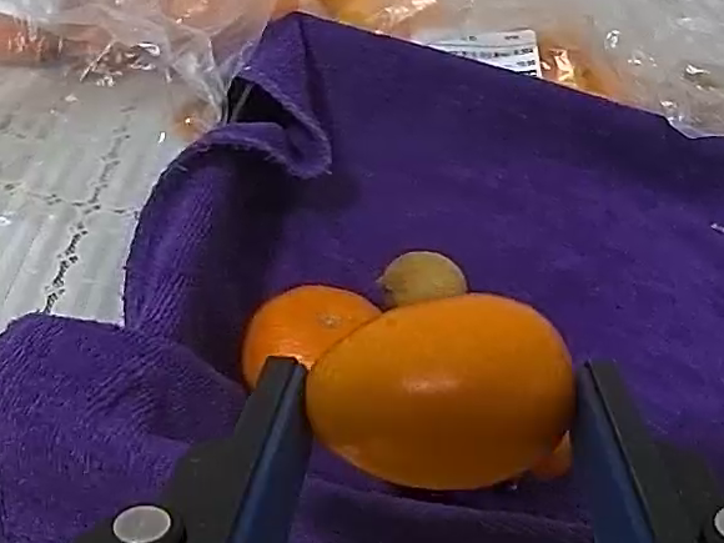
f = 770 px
distance from the large orange near (x=438, y=387) to the purple towel near (x=650, y=217) (millimeters): 235
breadth of the large orange (millimeters): 40
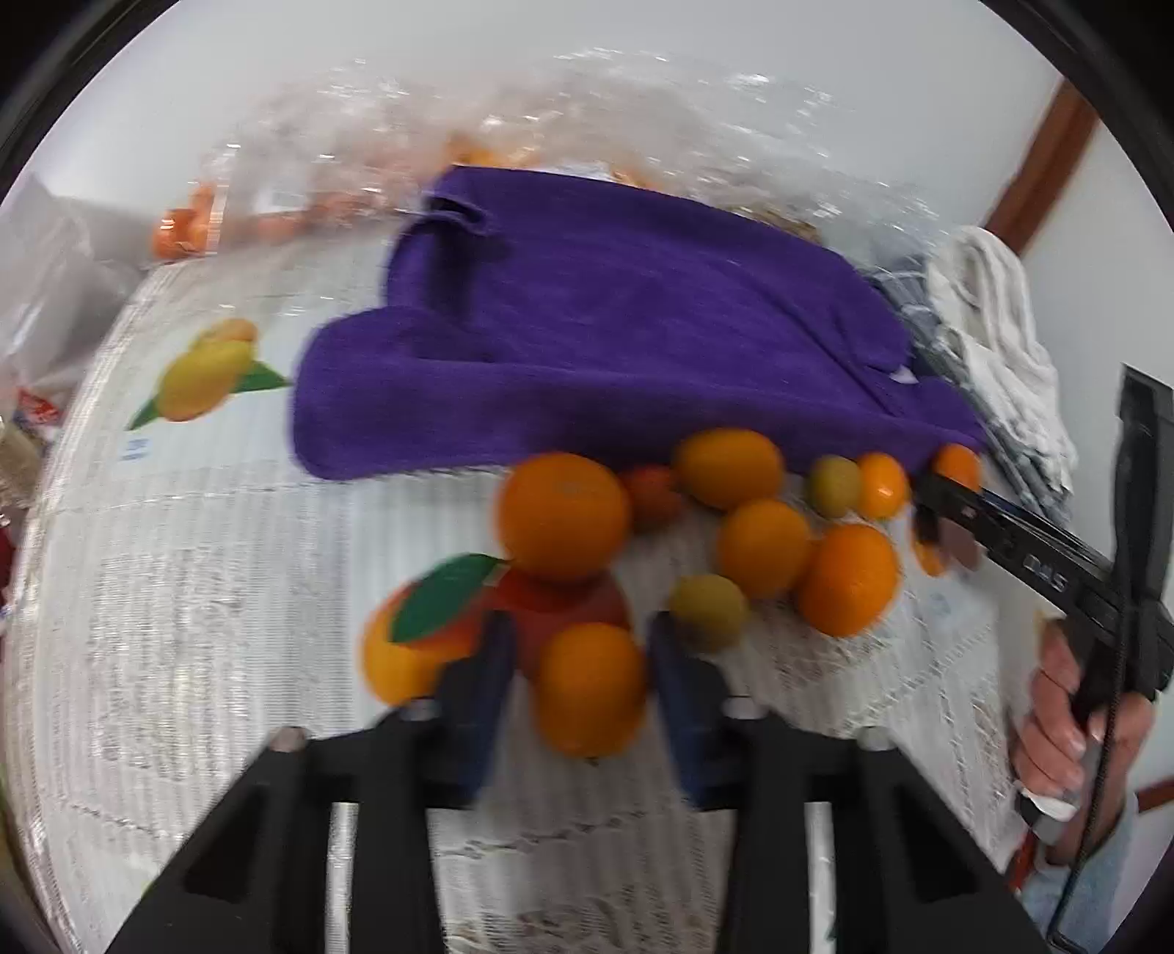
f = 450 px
distance from the bigger orange near (x=565, y=514) to the smaller orange near (x=591, y=690) (millimeters): 47
breadth of the bigger orange near (x=565, y=514) (millimeters): 40
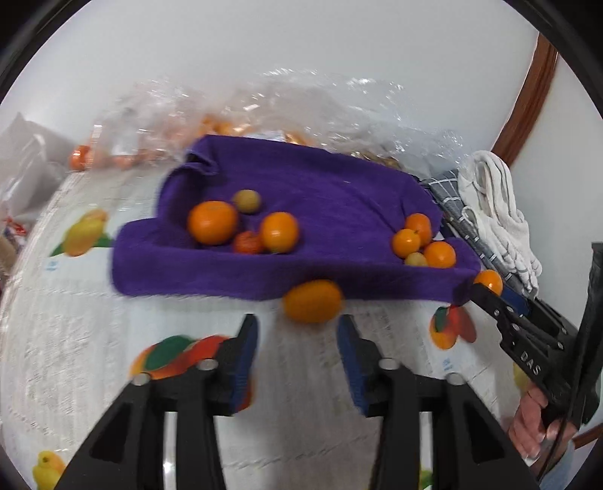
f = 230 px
breadth of the loose orange (millimeters): 30
